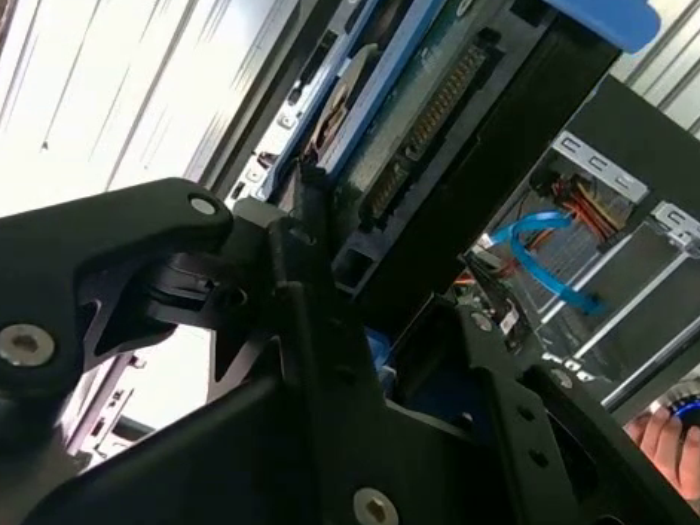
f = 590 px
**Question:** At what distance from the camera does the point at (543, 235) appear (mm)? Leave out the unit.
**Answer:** 481

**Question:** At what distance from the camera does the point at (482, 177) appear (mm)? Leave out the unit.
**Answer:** 116

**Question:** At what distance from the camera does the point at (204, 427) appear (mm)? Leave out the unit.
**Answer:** 72

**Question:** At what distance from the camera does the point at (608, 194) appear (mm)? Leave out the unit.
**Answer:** 374

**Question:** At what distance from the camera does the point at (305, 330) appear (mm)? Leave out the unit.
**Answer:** 87

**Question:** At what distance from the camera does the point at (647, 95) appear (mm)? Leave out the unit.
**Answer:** 509

